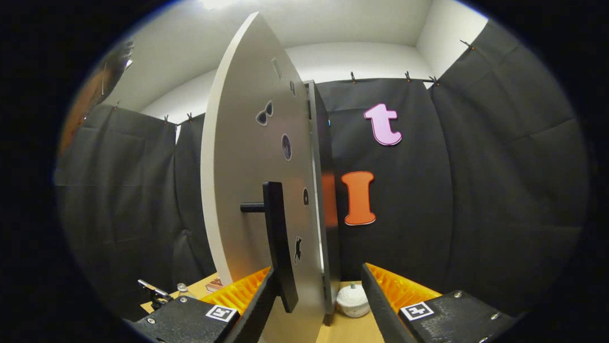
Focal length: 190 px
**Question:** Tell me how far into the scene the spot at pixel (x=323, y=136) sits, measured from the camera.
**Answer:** approximately 53.6 cm

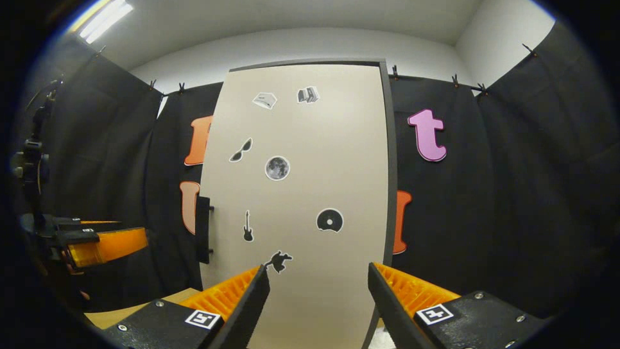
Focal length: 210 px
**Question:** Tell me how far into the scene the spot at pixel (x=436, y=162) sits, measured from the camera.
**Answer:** approximately 78.9 cm

